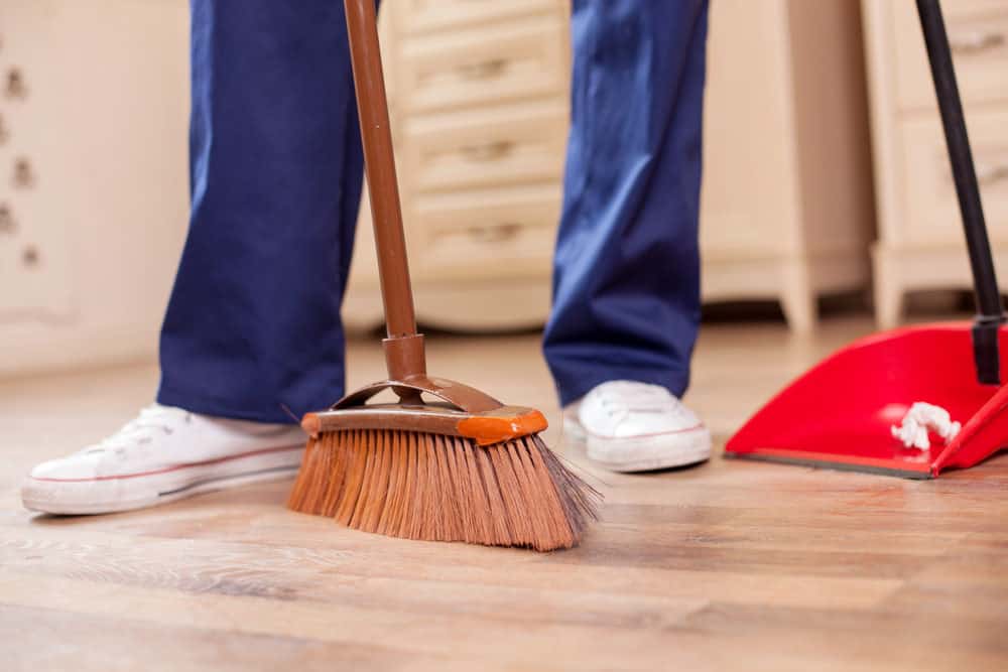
Prompt: check: width of the white sneaker near (x=162, y=462) < 0.2 m? Answer yes or no.
Response: Yes

Prompt: Which one is more distant from the lens: the white sneaker near (x=162, y=462) or the broom bristle near (x=445, y=490)?
Response: The white sneaker

Prompt: Measure the white string on dustpan near (x=925, y=424) to the rubber shoe sole near (x=156, y=483), straight line. Give it in m.
Response: About 0.67 m

